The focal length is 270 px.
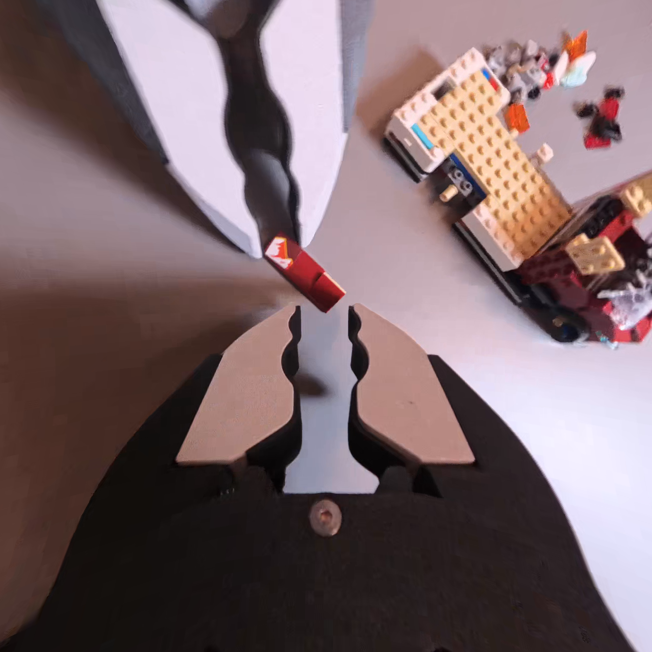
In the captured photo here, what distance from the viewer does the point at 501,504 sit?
0.180 ft

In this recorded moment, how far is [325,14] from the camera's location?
8.8cm

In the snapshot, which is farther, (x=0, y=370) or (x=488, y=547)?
(x=0, y=370)

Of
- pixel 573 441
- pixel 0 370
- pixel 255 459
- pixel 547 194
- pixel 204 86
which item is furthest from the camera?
pixel 573 441

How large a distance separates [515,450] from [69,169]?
218 millimetres

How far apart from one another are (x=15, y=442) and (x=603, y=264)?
288 millimetres

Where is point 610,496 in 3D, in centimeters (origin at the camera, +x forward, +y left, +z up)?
(18.6, -19.3, -11.6)

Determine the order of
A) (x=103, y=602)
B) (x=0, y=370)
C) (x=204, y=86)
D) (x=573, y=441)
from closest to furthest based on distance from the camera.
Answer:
(x=103, y=602)
(x=204, y=86)
(x=0, y=370)
(x=573, y=441)

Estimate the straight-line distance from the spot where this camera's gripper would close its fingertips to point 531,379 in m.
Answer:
0.14

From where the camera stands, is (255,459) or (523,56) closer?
(255,459)

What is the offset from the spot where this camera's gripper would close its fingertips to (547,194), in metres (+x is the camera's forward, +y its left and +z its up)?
(0.012, -0.127, 0.067)

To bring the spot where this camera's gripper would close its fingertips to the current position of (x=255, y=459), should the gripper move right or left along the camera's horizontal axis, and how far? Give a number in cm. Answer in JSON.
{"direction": "left", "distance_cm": 1.7}

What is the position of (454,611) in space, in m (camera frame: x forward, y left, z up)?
(0.040, -0.019, -0.041)

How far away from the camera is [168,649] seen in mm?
36

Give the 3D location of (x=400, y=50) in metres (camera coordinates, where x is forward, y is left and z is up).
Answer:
(0.166, -0.045, 0.167)

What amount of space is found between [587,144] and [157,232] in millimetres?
277

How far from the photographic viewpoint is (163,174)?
14.5 centimetres

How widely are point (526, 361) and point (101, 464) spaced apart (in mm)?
251

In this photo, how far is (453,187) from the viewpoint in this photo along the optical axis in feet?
0.51

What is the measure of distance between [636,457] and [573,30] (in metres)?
0.29

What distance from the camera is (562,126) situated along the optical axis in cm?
18.3

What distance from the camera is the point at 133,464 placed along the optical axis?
0.06m

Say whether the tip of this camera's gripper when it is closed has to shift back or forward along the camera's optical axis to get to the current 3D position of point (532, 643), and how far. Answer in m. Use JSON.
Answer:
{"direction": "back", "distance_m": 0.107}

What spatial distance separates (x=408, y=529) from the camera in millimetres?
48

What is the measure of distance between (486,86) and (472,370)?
6.37 inches

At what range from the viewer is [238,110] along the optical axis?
0.15 meters

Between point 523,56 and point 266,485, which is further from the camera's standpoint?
point 523,56
